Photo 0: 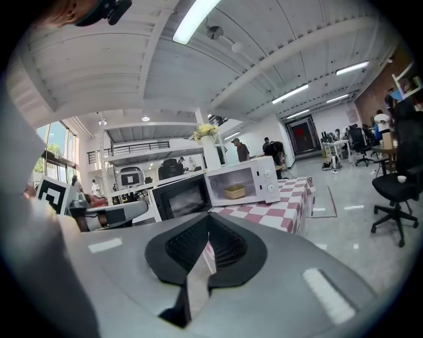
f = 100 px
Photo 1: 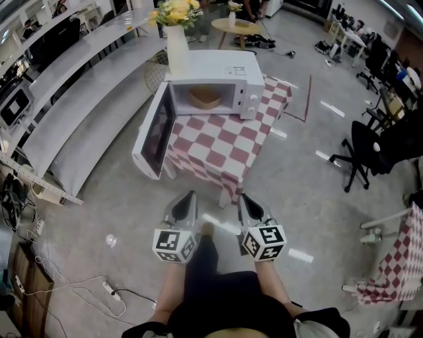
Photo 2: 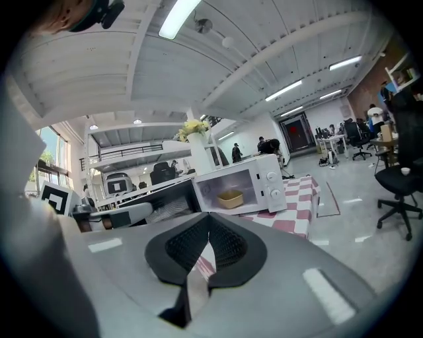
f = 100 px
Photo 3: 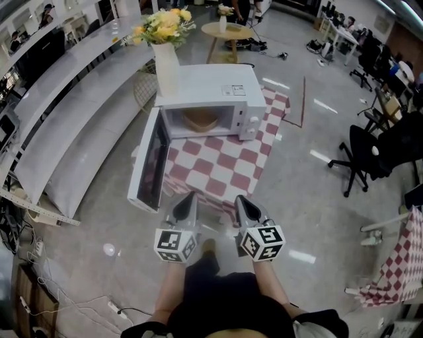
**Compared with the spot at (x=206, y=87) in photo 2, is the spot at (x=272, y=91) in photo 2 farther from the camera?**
yes

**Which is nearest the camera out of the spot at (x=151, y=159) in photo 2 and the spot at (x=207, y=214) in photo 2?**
the spot at (x=207, y=214) in photo 2

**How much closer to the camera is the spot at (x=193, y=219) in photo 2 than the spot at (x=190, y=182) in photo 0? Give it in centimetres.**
44.3 cm

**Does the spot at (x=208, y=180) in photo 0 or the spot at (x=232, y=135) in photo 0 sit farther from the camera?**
the spot at (x=232, y=135) in photo 0

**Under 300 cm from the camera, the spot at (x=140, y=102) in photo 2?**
yes

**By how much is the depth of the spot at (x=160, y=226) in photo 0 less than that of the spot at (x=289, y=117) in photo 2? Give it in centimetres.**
444.2 cm

